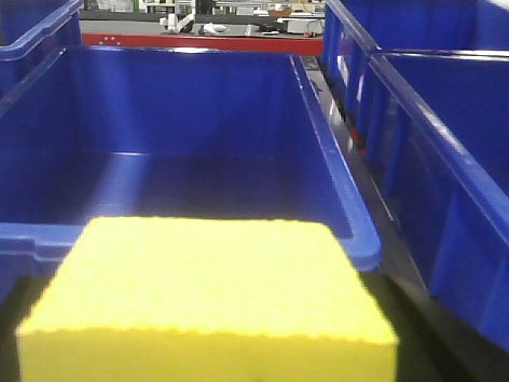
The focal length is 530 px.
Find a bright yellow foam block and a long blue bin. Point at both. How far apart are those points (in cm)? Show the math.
Bright yellow foam block: pixel (175, 329), depth ≈ 6.9 cm
Long blue bin: pixel (100, 135), depth ≈ 81.4 cm
Gap in the image plane ≈ 17.1 cm
Depth gap = 81.4 - 6.9 = 74.5 cm
Total distance = √(gap in the image plane² + depth gap²) = √(17.1² + 74.5²) = 76.4 cm
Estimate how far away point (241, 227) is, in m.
0.10
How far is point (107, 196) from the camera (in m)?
0.71
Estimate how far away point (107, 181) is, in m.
0.75
